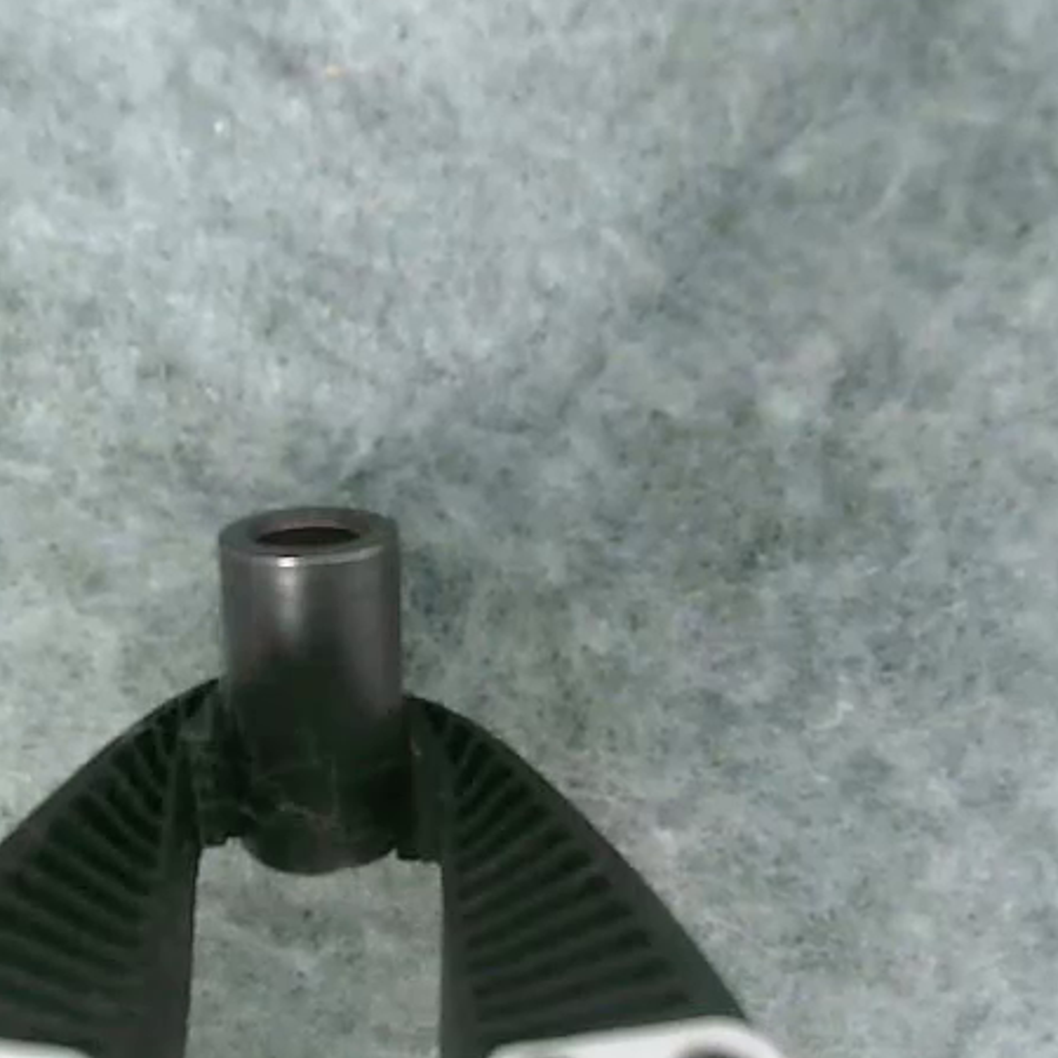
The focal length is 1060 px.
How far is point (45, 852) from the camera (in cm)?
9.5
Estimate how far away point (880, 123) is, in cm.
12.0
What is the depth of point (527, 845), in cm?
9.8
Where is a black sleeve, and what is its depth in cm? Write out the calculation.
Pixel: (311, 664)
Endpoints: (304, 509), (322, 870)
Size in the image = √((322 − 304)² + (870 − 509)²) = 361 px
Actual size ≈ 3.8 cm
Depth = focal length × actual size ÷ size in the image = 1060 × 3.8 ÷ 361 = 11.2 cm
